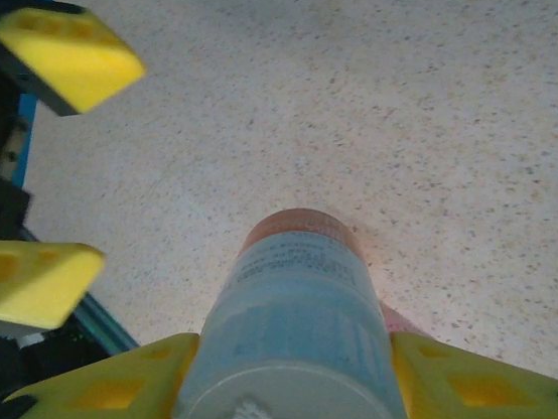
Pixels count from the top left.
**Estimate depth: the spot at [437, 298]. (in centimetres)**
The camera is 27.4 centimetres from the spot at [437, 298].

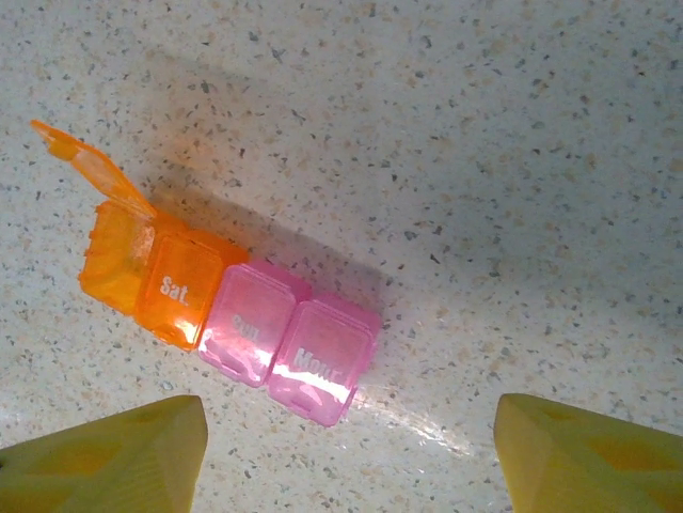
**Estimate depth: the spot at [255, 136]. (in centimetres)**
The camera is 15.9 centimetres from the spot at [255, 136].

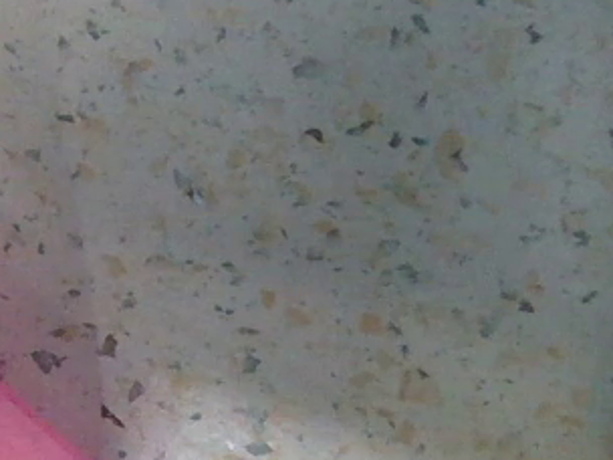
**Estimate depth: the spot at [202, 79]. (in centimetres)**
The camera is 9.9 centimetres from the spot at [202, 79].

